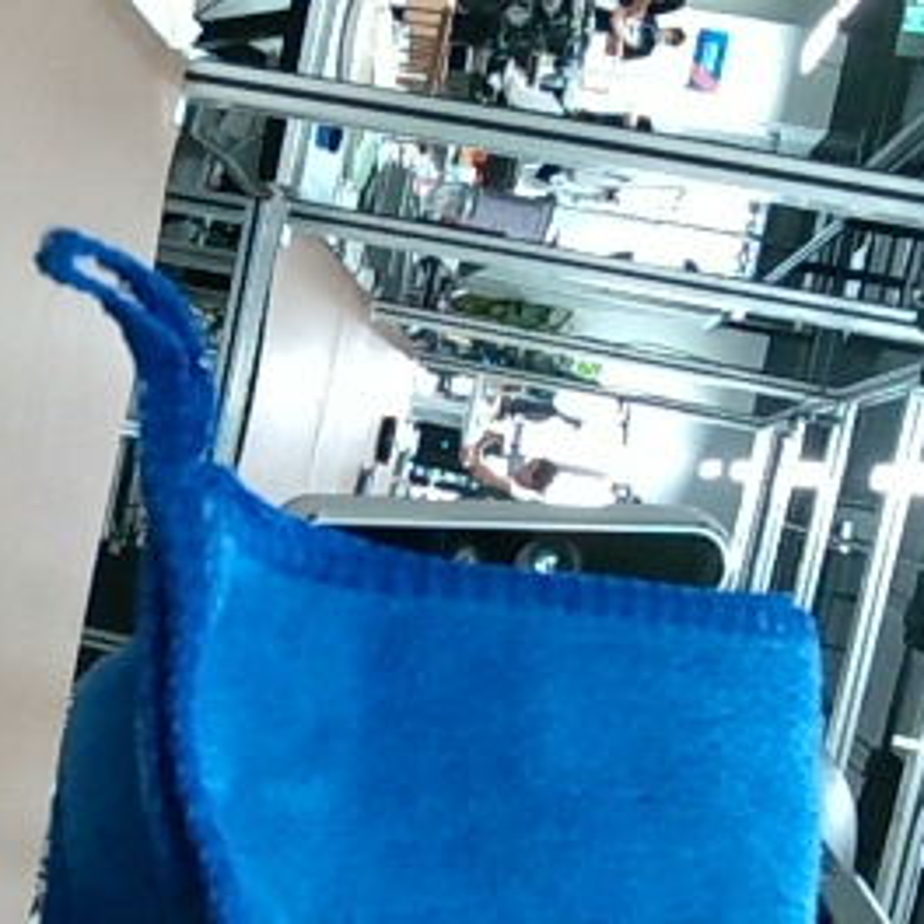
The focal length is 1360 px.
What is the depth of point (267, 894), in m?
0.17
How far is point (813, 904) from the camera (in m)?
0.18
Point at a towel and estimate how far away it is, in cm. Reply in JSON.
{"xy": [509, 845], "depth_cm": 17.8}
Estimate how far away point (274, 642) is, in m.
0.18
